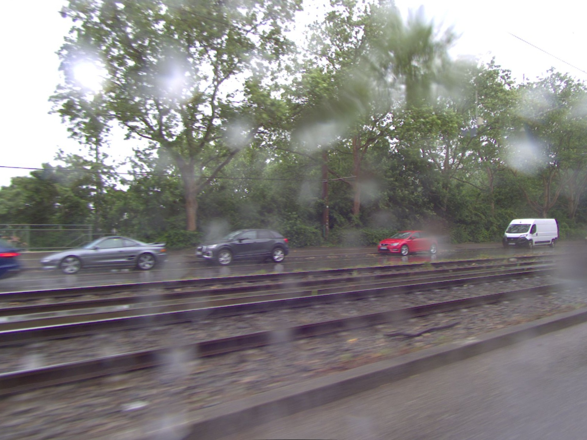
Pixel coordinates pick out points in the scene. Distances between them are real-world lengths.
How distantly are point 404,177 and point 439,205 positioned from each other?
551 centimetres

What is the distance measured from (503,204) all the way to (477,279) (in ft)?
124

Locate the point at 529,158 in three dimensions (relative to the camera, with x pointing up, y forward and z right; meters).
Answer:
(5.66, 34.46, 22.70)

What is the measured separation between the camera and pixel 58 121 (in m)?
17.4

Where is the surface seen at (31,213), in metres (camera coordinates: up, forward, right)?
(0.34, 18.67, -13.41)

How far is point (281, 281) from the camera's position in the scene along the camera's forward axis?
8018 mm

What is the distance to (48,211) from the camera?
19.6 metres

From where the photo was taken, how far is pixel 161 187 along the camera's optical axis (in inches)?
773

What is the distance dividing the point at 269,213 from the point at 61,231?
1185 centimetres

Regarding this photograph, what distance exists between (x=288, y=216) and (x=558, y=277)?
54.8 feet

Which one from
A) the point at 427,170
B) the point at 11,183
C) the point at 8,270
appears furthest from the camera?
the point at 427,170

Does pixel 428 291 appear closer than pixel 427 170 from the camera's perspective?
Yes

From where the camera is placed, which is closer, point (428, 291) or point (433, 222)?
point (428, 291)

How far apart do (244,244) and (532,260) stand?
37.8 feet

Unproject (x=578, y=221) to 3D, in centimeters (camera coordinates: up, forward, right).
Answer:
(-19, 5166, 4113)

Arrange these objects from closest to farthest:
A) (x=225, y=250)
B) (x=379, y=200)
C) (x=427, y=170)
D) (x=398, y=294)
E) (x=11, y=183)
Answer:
1. (x=398, y=294)
2. (x=225, y=250)
3. (x=11, y=183)
4. (x=379, y=200)
5. (x=427, y=170)

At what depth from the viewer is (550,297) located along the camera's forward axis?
23.3 feet

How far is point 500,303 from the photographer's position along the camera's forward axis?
21.5ft

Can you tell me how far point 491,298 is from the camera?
270 inches

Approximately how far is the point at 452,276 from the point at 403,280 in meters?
1.84

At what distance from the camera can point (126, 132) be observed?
66.5 feet

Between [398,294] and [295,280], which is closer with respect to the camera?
[398,294]

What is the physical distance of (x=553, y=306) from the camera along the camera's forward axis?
235 inches
